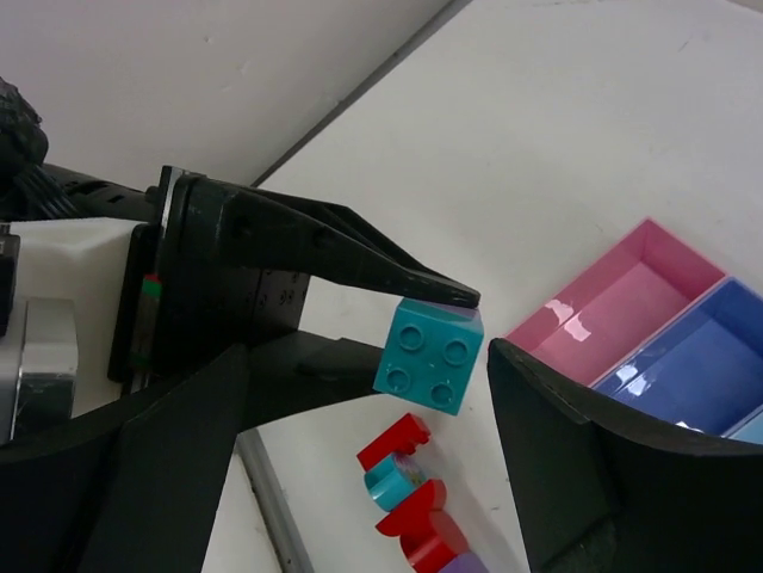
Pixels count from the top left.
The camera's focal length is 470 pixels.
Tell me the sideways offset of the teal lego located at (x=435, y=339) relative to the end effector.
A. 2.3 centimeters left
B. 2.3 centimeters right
B
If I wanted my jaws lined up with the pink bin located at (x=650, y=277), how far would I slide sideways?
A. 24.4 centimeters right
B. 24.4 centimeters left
A
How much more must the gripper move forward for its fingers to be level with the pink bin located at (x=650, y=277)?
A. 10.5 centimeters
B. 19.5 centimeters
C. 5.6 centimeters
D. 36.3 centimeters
B
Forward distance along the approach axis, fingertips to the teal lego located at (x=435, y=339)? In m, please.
0.009 meters.
